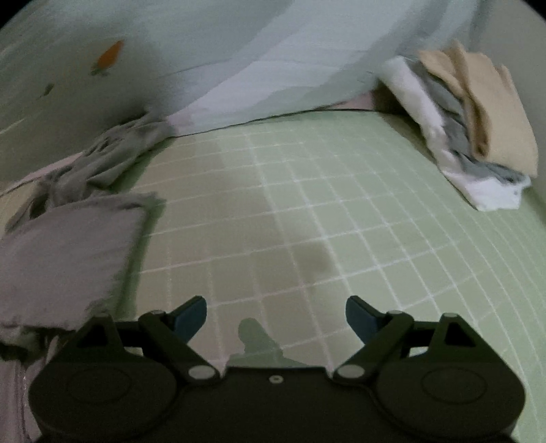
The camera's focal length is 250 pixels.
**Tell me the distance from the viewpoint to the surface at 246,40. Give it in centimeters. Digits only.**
30.1

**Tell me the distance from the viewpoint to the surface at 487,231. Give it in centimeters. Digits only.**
26.8

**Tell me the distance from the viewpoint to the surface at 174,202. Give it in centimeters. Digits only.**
27.6

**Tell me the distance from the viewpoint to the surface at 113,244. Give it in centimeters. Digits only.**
21.4

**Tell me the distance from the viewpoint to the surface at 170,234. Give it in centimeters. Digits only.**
24.4

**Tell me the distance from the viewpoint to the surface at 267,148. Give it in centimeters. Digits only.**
35.5

